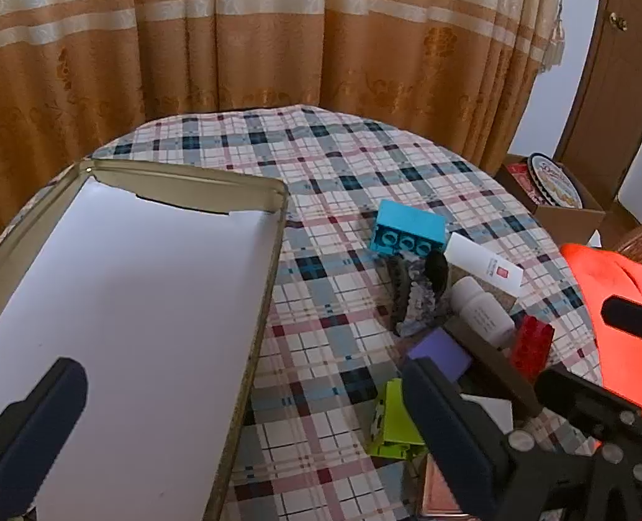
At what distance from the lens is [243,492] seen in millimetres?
178

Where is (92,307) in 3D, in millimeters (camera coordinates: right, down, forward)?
(-160, 35, 231)

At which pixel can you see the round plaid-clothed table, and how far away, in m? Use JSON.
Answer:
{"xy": [316, 152], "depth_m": 0.436}

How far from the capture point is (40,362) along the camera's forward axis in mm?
192

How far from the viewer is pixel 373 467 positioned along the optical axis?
202mm

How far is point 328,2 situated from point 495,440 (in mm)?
708

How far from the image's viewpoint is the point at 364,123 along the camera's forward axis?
49.5cm

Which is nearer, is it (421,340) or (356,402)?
(356,402)

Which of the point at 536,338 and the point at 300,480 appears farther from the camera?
the point at 536,338

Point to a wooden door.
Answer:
(627,34)

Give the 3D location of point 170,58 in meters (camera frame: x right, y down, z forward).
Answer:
(-0.240, -0.345, 0.540)

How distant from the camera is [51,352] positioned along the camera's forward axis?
19.9cm

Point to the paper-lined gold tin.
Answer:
(279, 226)

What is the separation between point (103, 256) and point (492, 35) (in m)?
0.848

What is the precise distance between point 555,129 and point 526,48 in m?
0.600

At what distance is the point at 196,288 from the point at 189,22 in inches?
19.31

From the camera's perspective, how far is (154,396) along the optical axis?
0.201 meters

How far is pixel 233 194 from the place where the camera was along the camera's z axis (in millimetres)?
315

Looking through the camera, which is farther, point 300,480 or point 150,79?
point 150,79

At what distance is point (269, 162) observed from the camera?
0.413m
